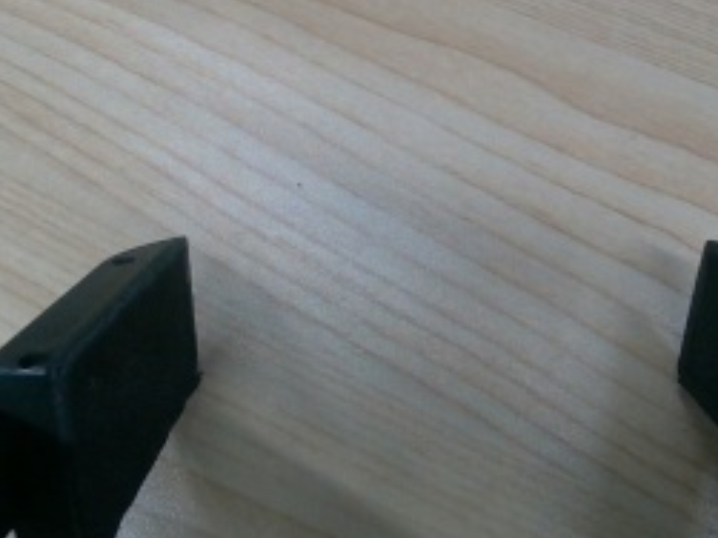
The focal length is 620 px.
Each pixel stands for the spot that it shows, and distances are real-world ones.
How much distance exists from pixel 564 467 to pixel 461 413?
0.68 inches

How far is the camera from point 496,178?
117 mm

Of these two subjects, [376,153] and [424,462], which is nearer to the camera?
[424,462]

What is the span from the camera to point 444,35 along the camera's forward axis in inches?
5.25

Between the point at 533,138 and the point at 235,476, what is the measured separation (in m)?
0.08

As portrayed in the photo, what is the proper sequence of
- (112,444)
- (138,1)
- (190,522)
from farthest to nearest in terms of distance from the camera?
(138,1)
(190,522)
(112,444)

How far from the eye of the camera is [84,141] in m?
0.12

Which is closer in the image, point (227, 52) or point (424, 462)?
point (424, 462)

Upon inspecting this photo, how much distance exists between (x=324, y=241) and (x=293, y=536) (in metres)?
0.05

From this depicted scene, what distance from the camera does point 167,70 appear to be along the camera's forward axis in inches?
5.16

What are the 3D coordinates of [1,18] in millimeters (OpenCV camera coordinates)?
(-81, -57, 139)

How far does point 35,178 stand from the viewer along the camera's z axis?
12.0 centimetres

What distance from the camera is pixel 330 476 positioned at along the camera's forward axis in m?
0.10

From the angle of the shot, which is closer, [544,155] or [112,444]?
[112,444]

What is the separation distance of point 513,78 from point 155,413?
3.74 inches

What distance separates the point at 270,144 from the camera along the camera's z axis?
0.400 ft

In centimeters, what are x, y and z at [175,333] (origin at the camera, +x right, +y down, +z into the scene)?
(-2.4, 0.9, 8.4)

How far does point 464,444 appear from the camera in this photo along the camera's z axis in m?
0.10

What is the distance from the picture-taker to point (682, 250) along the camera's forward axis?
0.11 metres

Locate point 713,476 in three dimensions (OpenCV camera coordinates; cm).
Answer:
(5.4, 3.1, 9.3)

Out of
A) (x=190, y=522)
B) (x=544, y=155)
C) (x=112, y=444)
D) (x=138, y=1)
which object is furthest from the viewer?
(x=138, y=1)

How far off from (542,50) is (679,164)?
0.04 metres
